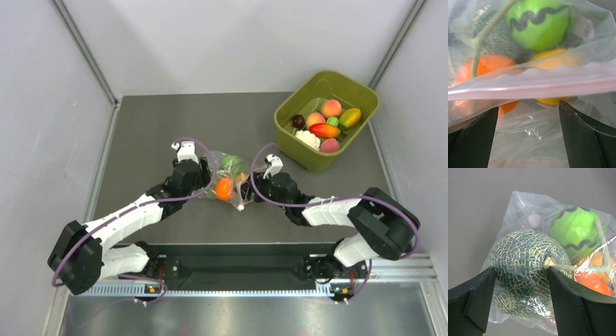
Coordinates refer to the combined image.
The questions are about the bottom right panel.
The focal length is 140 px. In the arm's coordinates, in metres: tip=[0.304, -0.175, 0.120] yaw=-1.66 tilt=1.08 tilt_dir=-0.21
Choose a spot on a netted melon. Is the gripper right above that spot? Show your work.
Netted melon: at (522, 250)
Spot straight below the gripper: (521, 269)
Gap right in the picture: about -0.001 m
Gap up in the picture: about 0.019 m
Picture right, in the arm's axes = (cos(yaw), sin(yaw)) = (cos(-1.66), sin(-1.66)) = (-0.089, -0.996)
Picture up, in the arm's axes = (-sin(yaw), cos(yaw)) = (0.996, -0.089)
Move = gap right * picture right + gap up * picture up = -0.001 * (-0.089, -0.996) + 0.019 * (0.996, -0.089) = (0.019, -0.001) m
Goal = tip + move = (0.304, -0.175) + (0.019, -0.001) = (0.323, -0.176) m
Distance to move = sqrt(0.019^2 + (-0.001)^2) = 0.019 m
Lined up (within 0.02 m)? 0.019 < 0.02, so yes
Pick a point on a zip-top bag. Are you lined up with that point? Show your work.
Zip-top bag: at (518, 203)
Spot straight below the gripper: (521, 269)
Gap right in the picture: about 0.016 m, after correcting for the viewing angle (in raw pixels, the point is left of the landing spot)
Gap up in the picture: about 0.141 m
Picture right, in the arm's axes = (cos(yaw), sin(yaw)) = (cos(-1.66), sin(-1.66)) = (-0.089, -0.996)
Picture up, in the arm's axes = (-sin(yaw), cos(yaw)) = (0.996, -0.089)
Move = gap right * picture right + gap up * picture up = 0.016 * (-0.089, -0.996) + 0.141 * (0.996, -0.089) = (0.139, -0.028) m
Goal = tip + move = (0.304, -0.175) + (0.139, -0.028) = (0.443, -0.203) m
Distance to move = sqrt(0.139^2 + (-0.028)^2) = 0.142 m
Lined up (within 0.02 m)? 0.142 >= 0.02, so no
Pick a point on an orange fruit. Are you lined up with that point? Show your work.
Orange fruit: at (594, 282)
Spot straight below the gripper: (521, 269)
Gap right in the picture: about 0.105 m
Gap up in the picture: about -0.014 m
Picture right, in the arm's axes = (cos(yaw), sin(yaw)) = (cos(-1.66), sin(-1.66)) = (-0.089, -0.996)
Picture up, in the arm's axes = (-sin(yaw), cos(yaw)) = (0.996, -0.089)
Move = gap right * picture right + gap up * picture up = 0.105 * (-0.089, -0.996) + (-0.014) * (0.996, -0.089) = (-0.023, -0.103) m
Goal = tip + move = (0.304, -0.175) + (-0.023, -0.103) = (0.281, -0.278) m
Distance to move = sqrt((-0.023)^2 + (-0.103)^2) = 0.106 m
Lined up (within 0.02 m)? 0.106 >= 0.02, so no
